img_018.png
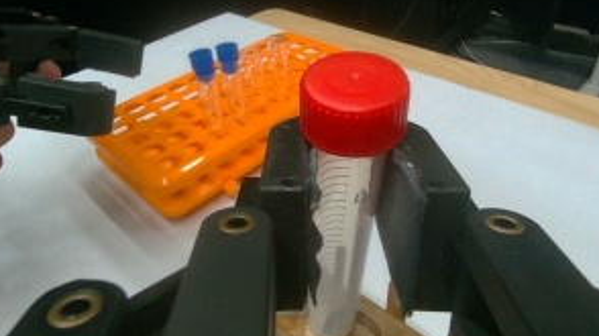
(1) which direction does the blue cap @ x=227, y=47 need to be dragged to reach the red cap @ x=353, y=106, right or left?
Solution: Right.
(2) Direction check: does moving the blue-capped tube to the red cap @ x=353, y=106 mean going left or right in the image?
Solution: Right.
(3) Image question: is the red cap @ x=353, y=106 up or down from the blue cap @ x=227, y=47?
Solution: Down.
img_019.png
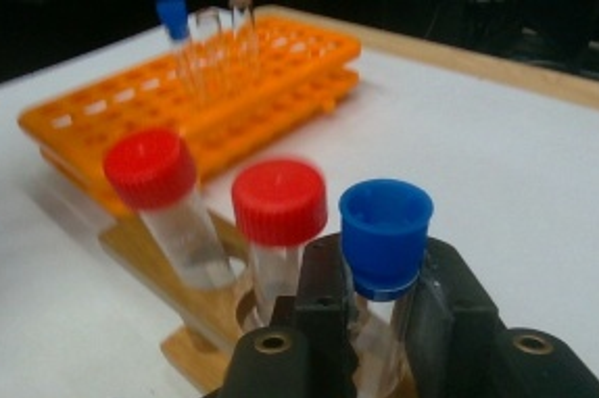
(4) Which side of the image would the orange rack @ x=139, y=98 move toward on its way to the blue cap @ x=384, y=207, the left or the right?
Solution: Right.
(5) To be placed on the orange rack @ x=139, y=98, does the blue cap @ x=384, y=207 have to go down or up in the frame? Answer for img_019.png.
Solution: Up.
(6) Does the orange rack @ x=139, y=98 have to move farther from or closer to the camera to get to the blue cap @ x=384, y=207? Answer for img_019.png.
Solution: Closer.
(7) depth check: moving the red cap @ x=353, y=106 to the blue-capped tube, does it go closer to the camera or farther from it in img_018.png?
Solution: Farther.
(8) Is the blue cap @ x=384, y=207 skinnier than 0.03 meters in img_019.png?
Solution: Yes.
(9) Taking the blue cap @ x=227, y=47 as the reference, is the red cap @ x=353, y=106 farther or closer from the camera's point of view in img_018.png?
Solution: Closer.
